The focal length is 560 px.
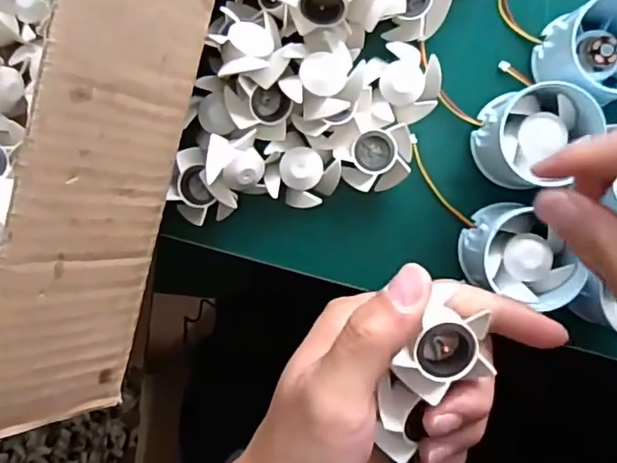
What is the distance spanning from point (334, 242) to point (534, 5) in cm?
18.0

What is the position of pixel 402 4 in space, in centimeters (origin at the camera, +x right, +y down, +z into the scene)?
(5.1, -12.4, 30.0)

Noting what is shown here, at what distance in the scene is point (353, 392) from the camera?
0.209 meters

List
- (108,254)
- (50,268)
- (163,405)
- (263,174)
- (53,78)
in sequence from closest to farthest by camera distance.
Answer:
(53,78) → (50,268) → (108,254) → (263,174) → (163,405)

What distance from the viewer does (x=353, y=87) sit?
29.2 cm

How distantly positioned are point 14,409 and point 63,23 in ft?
0.535

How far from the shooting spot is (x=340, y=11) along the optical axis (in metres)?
0.273

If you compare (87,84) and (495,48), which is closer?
(87,84)

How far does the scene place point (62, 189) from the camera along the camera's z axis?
0.750 feet

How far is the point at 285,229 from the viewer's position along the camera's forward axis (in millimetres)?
337

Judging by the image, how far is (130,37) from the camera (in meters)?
0.233

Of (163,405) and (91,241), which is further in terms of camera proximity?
(163,405)

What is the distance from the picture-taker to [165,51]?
251 millimetres

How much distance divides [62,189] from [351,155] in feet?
0.500

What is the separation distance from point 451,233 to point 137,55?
0.198 m

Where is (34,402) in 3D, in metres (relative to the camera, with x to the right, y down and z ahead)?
(-0.121, 0.075, 0.252)

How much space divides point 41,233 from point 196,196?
11.3 centimetres

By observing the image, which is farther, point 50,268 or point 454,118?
point 454,118

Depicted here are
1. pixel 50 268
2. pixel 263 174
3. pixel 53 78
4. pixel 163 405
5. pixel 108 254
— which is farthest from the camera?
pixel 163 405

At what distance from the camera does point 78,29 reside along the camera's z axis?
0.703ft

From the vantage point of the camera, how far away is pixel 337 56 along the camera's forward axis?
29.3 centimetres

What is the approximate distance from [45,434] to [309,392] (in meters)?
1.063

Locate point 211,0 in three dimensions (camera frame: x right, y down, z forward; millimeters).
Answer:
(-48, -114, 269)
